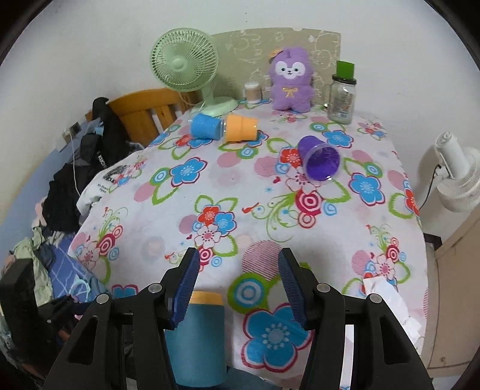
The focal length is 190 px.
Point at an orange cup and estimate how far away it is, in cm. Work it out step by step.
Location: (241, 128)
Edge pixels: (223, 128), (257, 128)
Apparent size = 257 − 223 = 34 px
Actual size ≈ 7.5 cm
Distance from the camera = focal length × actual size / apparent size = 190 × 7.5 / 34 = 41.9 cm
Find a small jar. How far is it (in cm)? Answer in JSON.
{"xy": [253, 93], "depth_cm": 56.5}
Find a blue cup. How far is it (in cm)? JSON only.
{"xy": [205, 126], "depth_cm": 42.3}
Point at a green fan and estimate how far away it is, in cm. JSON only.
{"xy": [186, 66], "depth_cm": 39.1}
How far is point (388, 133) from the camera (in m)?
0.402
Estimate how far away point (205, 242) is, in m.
0.272
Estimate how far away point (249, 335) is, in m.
0.180
